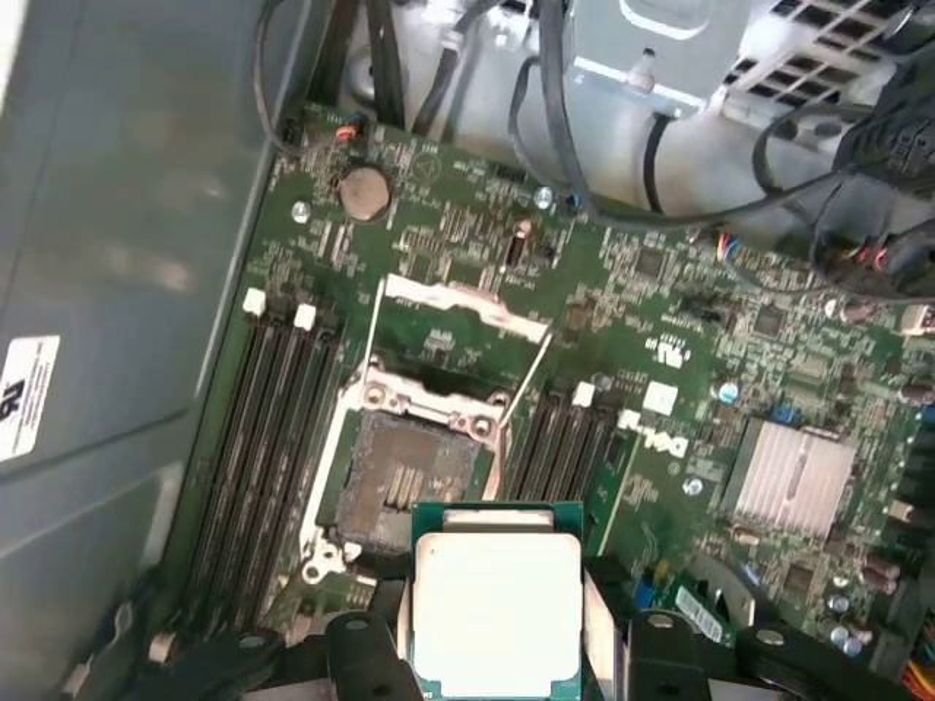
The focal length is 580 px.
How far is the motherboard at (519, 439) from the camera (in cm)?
26.0
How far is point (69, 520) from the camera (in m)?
0.176
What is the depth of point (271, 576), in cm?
25.3
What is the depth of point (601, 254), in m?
0.249
